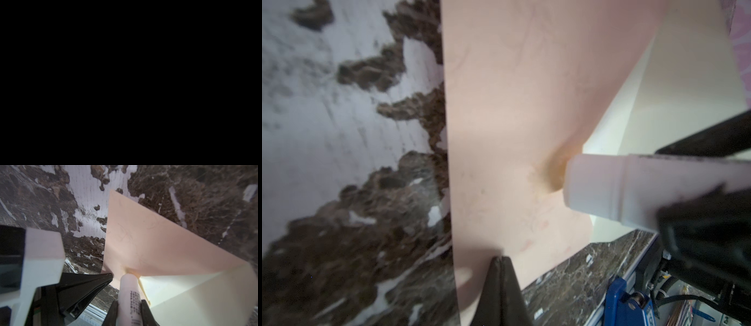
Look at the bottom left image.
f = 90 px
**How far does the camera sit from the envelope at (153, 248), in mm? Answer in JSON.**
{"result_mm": 115}

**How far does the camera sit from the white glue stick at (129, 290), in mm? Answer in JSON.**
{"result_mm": 95}

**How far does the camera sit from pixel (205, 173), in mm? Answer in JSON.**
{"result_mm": 73}

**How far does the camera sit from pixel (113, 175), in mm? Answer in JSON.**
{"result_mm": 95}

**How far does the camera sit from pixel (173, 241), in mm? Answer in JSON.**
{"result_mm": 102}

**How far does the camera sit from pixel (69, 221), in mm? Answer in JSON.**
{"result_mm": 144}

